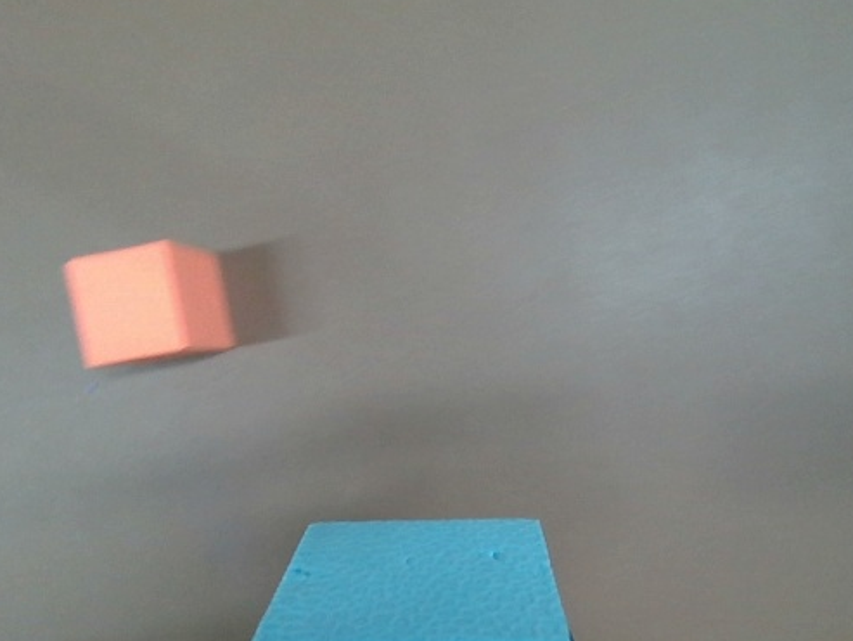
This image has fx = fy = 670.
Does the orange cube fit in 10cm of space side to side? Yes or no?
Answer:
yes
Next: overall length of the orange cube. I need it in centimeters. Leave out the unit.
Answer:
8.6
Give me the depth of the orange cube. I need it in centimeters. Leave out the unit.
Answer:
36.4
